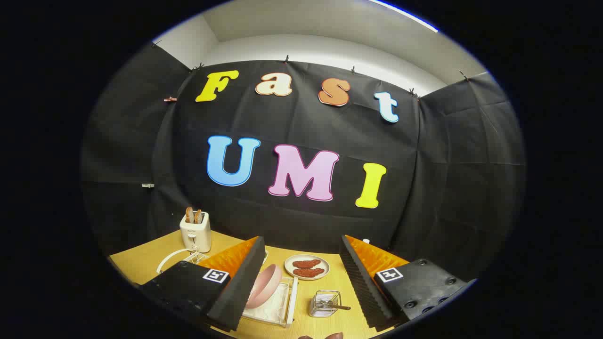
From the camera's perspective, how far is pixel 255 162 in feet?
2.591

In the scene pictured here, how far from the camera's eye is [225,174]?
0.778 meters

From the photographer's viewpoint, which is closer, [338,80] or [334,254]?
[334,254]

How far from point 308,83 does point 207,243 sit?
1.120 metres

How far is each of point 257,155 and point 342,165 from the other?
1.512 ft

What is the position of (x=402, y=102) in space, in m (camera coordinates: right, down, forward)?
(0.702, -0.608, 0.841)

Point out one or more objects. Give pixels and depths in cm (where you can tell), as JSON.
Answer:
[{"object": "pink plate", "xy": [264, 285]}, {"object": "bench", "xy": [136, 264]}, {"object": "white toaster", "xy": [196, 232], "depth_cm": 45.7}, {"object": "pale round dish", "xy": [306, 267], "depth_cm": 54.3}, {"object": "white wire dish rack", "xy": [282, 305]}, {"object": "small wire basket", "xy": [325, 304]}]

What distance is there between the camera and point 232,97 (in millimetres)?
766

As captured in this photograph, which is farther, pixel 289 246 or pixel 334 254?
pixel 289 246

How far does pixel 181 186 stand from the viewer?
0.760 m

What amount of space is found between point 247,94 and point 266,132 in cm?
33.0

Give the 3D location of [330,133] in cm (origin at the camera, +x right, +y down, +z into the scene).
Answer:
(14.0, -26.4, 81.4)

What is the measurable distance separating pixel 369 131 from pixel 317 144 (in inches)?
13.10

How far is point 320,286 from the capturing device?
43.3 cm

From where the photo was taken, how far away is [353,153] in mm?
825

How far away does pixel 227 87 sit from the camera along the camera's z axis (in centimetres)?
75.8

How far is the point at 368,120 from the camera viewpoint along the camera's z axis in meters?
0.828
